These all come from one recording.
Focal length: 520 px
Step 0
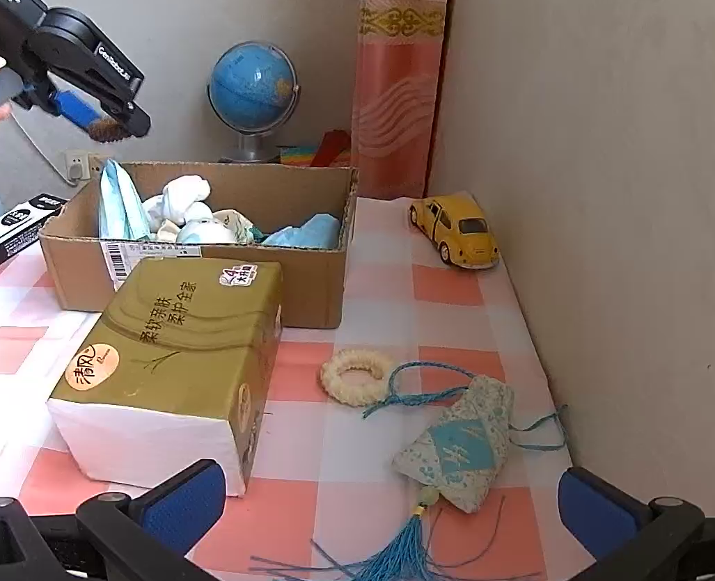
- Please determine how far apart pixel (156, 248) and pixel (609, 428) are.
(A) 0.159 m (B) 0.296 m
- (B)
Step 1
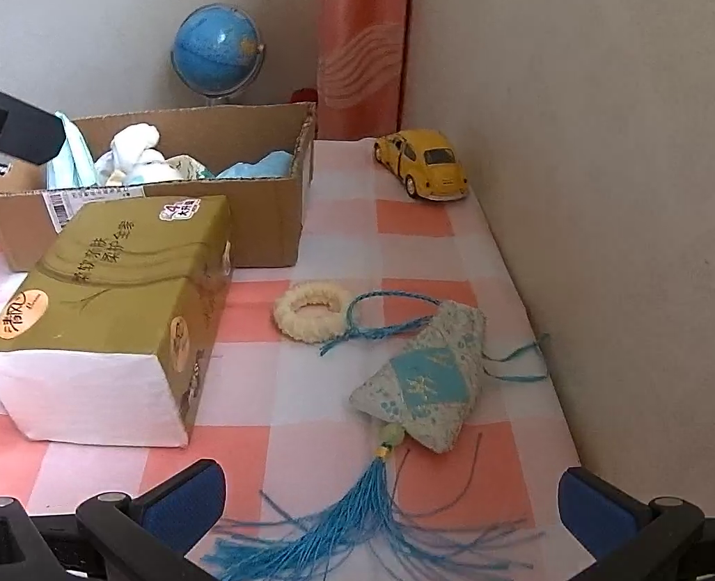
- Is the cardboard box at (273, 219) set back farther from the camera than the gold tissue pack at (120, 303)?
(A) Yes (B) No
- (A)
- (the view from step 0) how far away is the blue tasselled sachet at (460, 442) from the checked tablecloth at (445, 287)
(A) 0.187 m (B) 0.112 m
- (A)
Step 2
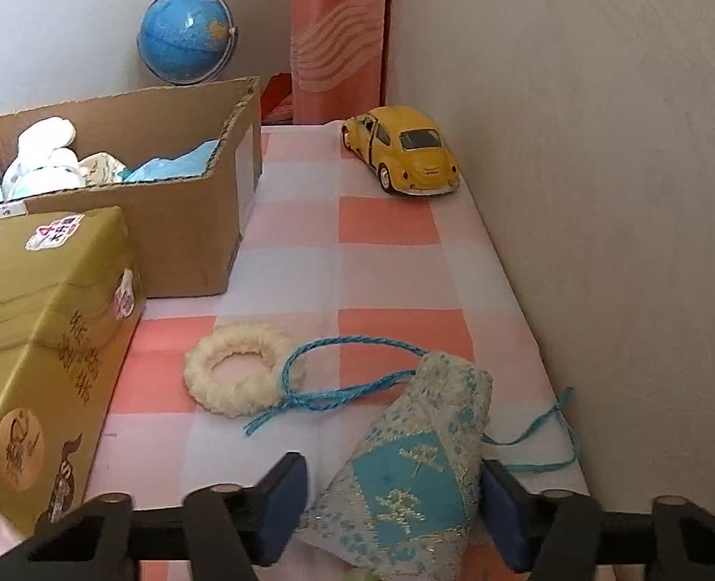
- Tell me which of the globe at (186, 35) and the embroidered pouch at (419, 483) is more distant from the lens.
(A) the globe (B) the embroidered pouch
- (A)
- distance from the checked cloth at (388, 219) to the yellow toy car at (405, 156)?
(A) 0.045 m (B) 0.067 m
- (A)
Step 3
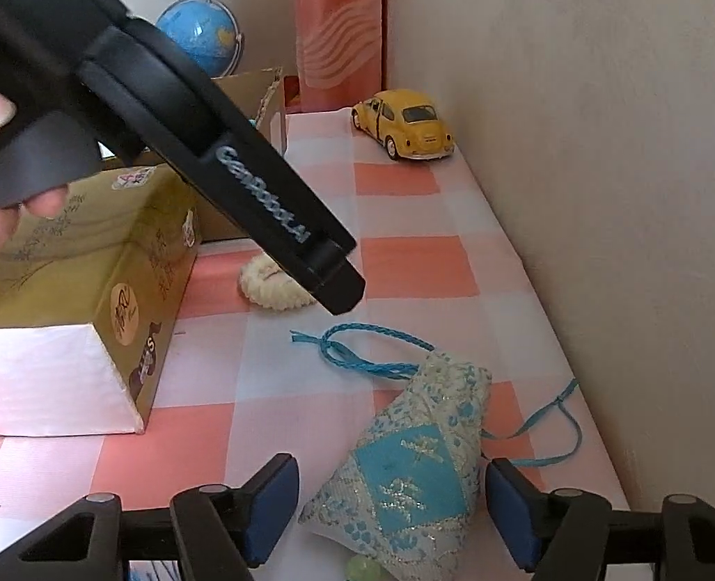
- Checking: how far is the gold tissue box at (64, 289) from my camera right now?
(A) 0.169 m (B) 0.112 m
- (A)
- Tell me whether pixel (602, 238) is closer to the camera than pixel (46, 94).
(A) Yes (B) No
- (B)
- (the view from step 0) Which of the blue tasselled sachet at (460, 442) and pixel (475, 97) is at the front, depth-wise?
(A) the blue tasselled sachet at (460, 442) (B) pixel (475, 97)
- (A)
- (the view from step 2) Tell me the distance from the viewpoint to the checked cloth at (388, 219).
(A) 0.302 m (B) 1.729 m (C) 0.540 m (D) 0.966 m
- (A)
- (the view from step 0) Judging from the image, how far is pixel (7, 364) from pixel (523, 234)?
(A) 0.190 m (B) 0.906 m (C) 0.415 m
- (C)
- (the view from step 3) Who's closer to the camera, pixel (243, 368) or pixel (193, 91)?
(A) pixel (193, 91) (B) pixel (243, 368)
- (A)
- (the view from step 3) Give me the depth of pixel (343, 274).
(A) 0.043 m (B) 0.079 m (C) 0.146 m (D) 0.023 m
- (C)
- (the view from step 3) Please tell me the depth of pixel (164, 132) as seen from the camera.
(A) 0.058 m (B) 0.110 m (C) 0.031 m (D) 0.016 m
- (B)
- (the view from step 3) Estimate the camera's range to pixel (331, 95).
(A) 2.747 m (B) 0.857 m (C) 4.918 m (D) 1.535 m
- (B)
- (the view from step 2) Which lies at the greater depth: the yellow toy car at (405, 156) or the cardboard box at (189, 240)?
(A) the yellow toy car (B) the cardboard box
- (A)
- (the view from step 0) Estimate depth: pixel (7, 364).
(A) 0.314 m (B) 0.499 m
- (A)
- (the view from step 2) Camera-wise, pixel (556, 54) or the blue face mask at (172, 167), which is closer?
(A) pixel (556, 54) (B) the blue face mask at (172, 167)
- (A)
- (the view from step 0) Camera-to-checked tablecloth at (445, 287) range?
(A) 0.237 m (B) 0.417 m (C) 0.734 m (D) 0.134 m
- (B)
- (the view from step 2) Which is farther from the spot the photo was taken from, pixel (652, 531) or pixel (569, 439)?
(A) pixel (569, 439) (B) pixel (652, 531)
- (A)
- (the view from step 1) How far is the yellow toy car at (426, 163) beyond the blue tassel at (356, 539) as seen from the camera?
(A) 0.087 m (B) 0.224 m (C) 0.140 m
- (B)
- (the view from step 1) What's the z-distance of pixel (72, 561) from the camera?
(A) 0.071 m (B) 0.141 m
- (A)
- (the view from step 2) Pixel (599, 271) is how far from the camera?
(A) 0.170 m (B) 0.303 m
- (A)
